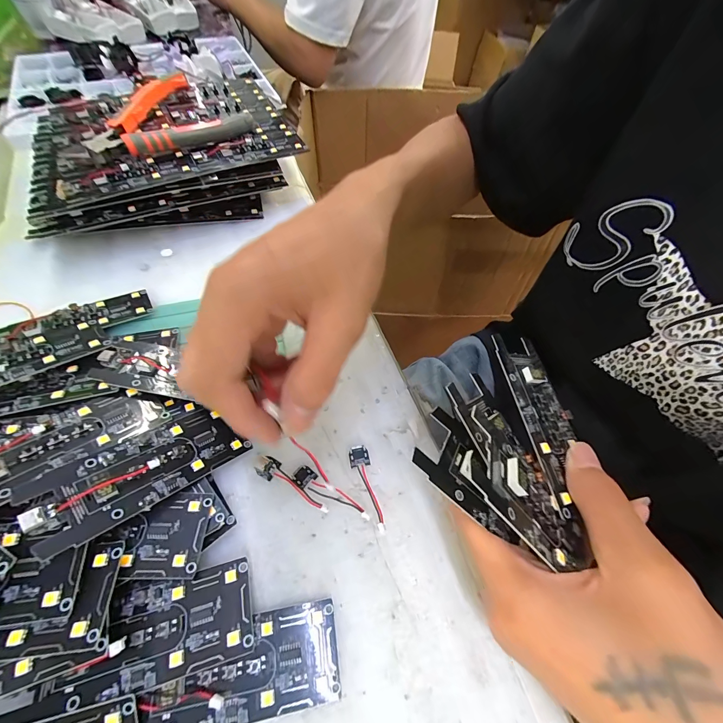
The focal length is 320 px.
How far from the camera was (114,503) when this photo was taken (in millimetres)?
155

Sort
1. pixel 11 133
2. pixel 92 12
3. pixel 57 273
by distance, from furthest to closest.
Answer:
1. pixel 92 12
2. pixel 11 133
3. pixel 57 273

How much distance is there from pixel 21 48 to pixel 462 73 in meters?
2.084

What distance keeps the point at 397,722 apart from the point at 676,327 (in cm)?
26.6

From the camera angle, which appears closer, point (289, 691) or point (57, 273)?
point (289, 691)

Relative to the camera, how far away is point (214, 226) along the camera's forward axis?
31.6 centimetres

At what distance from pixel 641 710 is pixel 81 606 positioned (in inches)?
8.39

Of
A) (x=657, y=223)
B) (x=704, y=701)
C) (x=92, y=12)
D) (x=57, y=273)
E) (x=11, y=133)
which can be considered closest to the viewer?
(x=704, y=701)

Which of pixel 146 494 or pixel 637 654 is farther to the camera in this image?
pixel 146 494

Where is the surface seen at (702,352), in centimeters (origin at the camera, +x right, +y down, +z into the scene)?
(19.9, -0.5, 19.0)

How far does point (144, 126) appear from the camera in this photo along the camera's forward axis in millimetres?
315

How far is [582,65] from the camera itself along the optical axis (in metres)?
0.209

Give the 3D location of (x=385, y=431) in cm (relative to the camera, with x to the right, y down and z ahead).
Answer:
(1.6, 4.7, 21.8)

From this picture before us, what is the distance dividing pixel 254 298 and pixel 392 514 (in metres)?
0.143

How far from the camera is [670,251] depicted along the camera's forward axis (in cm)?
21.0

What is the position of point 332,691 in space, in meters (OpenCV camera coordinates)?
(-0.013, 0.151, 0.149)

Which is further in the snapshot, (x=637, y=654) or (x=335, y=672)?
(x=335, y=672)

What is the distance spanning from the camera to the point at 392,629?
163mm

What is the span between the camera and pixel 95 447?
0.170m

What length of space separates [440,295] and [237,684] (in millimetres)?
547

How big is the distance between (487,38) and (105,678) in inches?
105.10

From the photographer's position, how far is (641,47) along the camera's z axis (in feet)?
0.609

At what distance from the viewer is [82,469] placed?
0.157 meters
